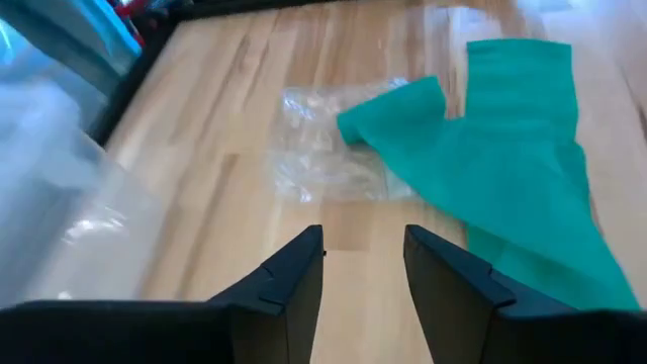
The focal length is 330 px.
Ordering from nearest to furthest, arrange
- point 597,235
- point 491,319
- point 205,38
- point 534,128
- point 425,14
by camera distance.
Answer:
point 491,319, point 597,235, point 534,128, point 425,14, point 205,38

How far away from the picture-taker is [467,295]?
6.5 centimetres

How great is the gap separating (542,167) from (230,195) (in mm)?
298

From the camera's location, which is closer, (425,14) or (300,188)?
(300,188)

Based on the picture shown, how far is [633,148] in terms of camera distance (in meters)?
0.275

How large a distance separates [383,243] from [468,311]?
22.1 centimetres

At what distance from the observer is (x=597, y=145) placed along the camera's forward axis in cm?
28.3

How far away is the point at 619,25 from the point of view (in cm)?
34.5

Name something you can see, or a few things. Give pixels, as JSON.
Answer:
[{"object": "clear plastic wrapper", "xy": [329, 142]}]

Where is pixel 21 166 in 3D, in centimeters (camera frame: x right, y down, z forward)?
(-20.3, -1.3, 21.6)

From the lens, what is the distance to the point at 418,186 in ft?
0.990

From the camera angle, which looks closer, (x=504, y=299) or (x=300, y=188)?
(x=504, y=299)

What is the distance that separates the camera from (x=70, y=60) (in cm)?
47.9

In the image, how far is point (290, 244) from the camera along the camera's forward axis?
3.51 inches

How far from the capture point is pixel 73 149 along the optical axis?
24.6 centimetres

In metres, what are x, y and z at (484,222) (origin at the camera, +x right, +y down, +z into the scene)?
(0.131, 0.031, 0.270)

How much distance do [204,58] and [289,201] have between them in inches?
12.17

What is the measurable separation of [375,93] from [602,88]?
0.219 m
